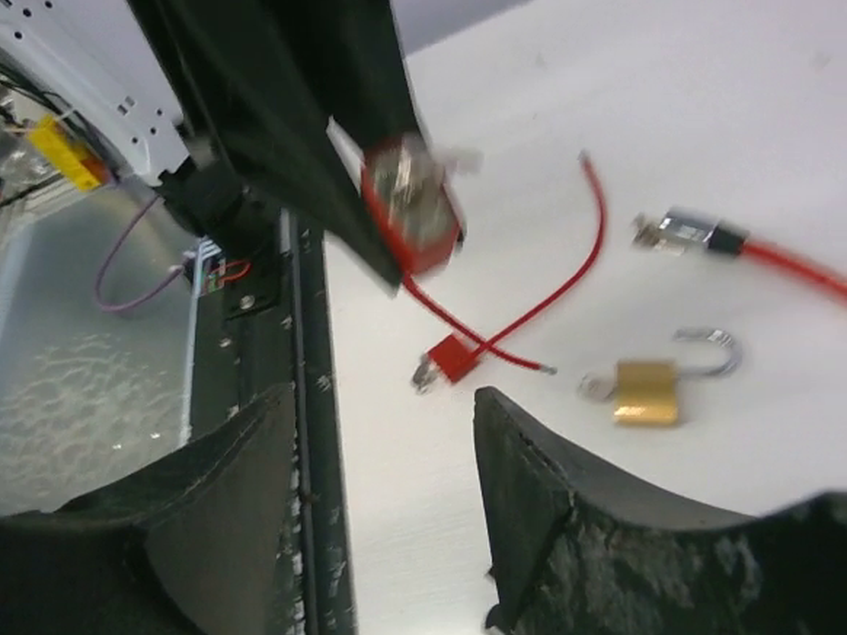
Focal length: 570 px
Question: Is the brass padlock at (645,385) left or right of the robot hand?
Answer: right

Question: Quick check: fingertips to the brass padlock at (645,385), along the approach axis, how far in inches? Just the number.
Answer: 5.8

